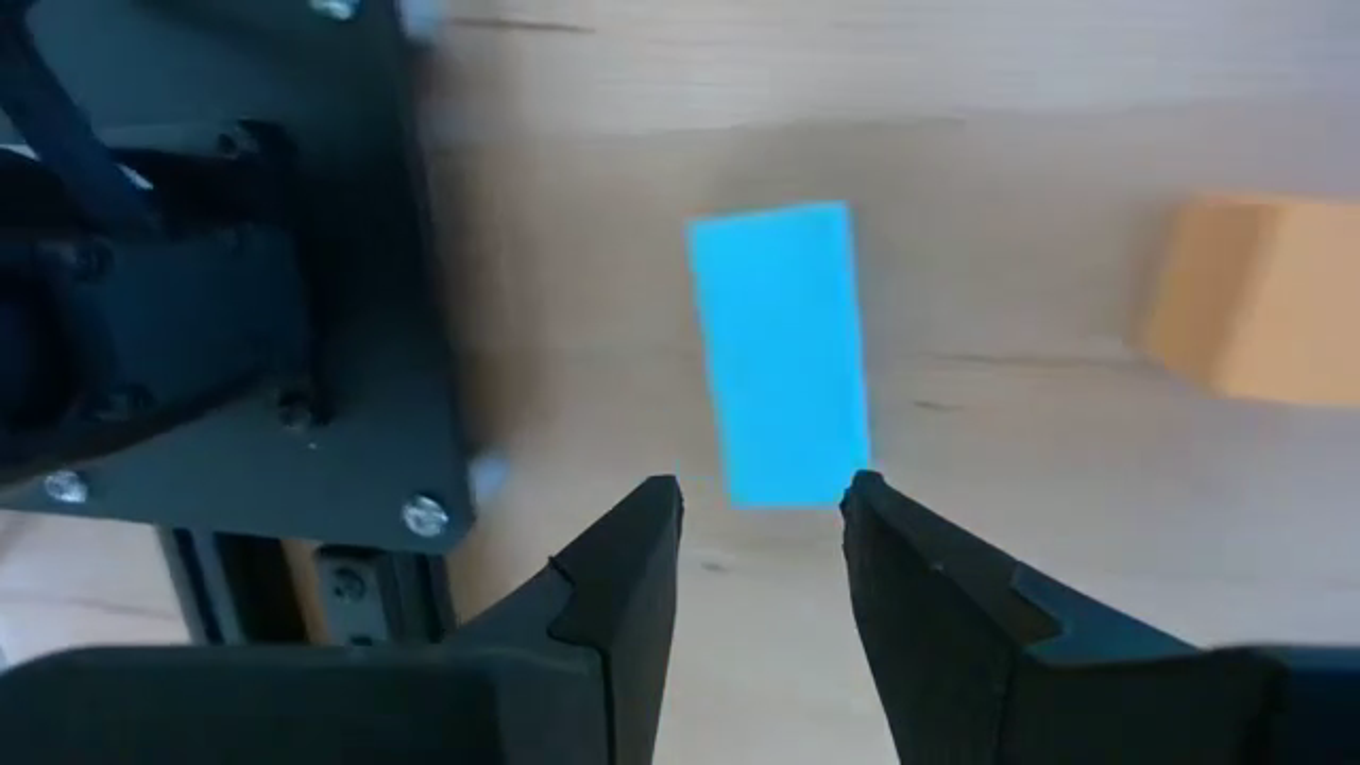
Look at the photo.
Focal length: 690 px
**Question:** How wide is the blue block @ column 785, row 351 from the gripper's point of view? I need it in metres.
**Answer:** 0.030 metres

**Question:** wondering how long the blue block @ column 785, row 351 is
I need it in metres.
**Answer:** 0.061 metres

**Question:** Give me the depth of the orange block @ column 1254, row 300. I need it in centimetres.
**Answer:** 11.0 centimetres

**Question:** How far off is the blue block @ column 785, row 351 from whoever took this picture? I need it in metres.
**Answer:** 0.135 metres

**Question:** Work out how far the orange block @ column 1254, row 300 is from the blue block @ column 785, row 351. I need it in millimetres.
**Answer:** 77 millimetres

